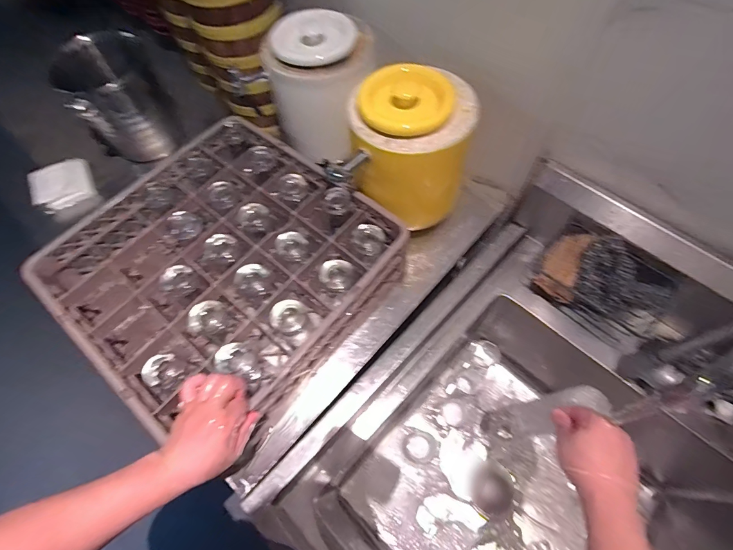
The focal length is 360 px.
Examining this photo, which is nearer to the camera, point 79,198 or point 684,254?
point 684,254

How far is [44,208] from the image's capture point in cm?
86.1

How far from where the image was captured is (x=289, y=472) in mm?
574

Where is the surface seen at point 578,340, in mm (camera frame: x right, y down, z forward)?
(405, 125, 688)

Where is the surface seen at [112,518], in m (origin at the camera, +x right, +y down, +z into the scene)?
(-0.265, 0.254, 0.375)

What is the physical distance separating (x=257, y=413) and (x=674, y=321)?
69.4 centimetres

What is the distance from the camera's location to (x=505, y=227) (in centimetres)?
78.0

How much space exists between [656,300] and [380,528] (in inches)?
27.68

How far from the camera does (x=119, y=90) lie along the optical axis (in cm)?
79.1

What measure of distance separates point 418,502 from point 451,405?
22.8 cm

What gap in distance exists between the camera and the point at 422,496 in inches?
31.57

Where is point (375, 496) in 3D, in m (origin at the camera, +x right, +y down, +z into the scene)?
(0.021, 0.498, 0.807)

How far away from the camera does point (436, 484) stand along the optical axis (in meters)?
0.807

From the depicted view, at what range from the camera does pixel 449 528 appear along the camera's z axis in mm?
783

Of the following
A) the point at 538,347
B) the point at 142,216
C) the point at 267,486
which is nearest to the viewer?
the point at 267,486

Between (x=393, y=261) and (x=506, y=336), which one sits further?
(x=506, y=336)

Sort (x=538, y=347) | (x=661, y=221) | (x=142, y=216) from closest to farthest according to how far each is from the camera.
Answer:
(x=661, y=221)
(x=142, y=216)
(x=538, y=347)

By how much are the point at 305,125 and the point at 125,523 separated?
73.0cm

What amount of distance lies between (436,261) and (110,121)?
80.7 centimetres

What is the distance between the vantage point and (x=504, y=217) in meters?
0.799

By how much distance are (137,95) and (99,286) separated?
18.01 inches

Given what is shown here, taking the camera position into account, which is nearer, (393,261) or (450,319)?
(393,261)

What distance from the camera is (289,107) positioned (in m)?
0.762
